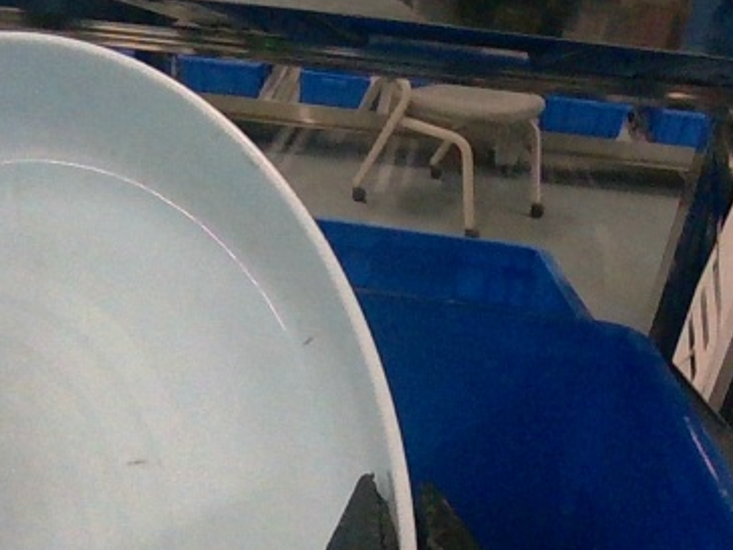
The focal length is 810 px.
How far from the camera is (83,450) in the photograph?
121 mm

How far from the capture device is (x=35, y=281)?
0.430 feet

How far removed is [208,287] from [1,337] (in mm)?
39

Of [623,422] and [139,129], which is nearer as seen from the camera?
[139,129]

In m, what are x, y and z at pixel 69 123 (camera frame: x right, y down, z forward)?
(-0.048, -0.024, 0.128)

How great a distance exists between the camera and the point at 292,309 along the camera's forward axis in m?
0.109

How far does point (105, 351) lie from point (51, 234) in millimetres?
23

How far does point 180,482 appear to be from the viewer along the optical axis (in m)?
0.115

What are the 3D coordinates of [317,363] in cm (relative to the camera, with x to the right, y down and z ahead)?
(-0.6, 1.1, 9.9)

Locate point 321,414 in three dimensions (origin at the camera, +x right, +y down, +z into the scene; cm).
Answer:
(-0.6, 1.7, 9.8)

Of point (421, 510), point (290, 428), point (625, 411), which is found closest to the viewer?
point (421, 510)

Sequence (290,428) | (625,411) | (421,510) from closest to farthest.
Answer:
(421,510)
(290,428)
(625,411)

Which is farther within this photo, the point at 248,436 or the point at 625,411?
the point at 625,411

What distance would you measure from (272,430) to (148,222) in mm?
40

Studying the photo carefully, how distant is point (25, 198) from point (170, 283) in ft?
0.108

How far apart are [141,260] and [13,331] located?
26 mm

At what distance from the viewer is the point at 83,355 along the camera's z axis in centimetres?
12.6

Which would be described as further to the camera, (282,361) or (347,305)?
(282,361)

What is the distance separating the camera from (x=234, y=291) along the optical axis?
0.119m

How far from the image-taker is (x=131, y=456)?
0.118 meters

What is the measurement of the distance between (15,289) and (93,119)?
0.104 ft

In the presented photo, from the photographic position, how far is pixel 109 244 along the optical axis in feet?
0.421

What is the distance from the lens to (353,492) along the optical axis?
0.087 metres
